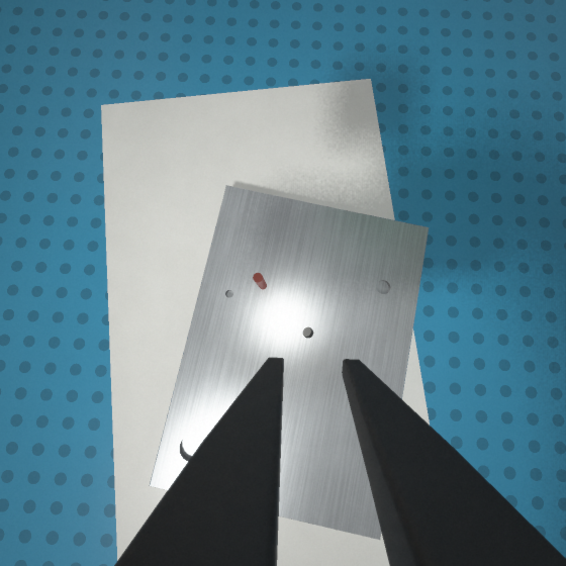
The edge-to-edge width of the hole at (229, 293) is 0.5 centimetres.
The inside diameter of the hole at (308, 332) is 0.7 centimetres.
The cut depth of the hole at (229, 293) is 0.5 centimetres.
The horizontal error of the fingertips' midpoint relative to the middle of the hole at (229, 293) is 5.9 centimetres.
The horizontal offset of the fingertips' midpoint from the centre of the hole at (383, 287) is 7.0 centimetres.
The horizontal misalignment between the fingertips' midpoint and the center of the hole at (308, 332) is 1.0 centimetres.
